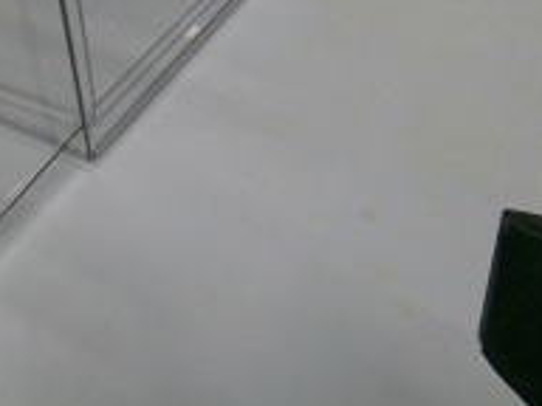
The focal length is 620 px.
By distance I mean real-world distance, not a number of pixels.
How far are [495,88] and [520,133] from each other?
0.023 metres

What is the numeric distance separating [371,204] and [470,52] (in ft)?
0.300

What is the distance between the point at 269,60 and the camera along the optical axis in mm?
236

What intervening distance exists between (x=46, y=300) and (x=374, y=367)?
88 mm

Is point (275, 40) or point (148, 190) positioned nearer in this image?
point (148, 190)

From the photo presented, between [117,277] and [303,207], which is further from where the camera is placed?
[303,207]

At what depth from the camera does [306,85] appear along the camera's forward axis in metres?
0.227

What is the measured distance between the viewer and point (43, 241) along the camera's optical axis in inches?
6.79

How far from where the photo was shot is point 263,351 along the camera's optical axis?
0.158m

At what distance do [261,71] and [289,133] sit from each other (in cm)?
3.4

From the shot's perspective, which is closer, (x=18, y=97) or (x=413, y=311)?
(x=413, y=311)

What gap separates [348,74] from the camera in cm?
23.4

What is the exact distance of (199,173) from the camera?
196 mm

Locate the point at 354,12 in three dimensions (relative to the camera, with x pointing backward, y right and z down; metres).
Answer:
(-0.261, 0.033, -0.078)

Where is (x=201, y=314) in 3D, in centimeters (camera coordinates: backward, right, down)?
(-16.3, -1.9, 3.0)

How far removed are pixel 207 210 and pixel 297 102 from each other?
0.059 meters

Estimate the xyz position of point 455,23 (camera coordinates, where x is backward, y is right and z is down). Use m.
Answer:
(-0.261, 0.073, -0.072)

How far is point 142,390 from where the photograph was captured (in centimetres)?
14.7

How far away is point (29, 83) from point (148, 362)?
0.122m

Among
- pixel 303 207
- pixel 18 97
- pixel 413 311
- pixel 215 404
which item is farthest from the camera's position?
pixel 18 97

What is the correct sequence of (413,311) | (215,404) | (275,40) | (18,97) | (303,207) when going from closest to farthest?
(215,404) < (413,311) < (303,207) < (18,97) < (275,40)

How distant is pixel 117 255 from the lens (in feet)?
0.563

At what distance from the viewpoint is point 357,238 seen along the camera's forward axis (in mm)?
184
